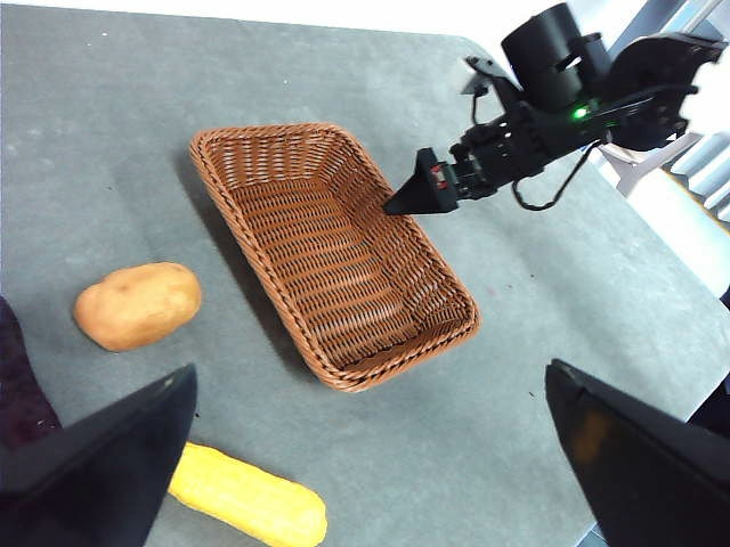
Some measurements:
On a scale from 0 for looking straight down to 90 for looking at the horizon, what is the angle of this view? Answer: 45 deg.
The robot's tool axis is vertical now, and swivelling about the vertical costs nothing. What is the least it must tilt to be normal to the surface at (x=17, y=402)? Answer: 4 deg.
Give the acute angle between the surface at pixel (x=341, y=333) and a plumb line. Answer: 89 deg.
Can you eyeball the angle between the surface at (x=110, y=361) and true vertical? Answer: 90 deg.
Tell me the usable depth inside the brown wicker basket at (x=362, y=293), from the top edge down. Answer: 5.8 cm.
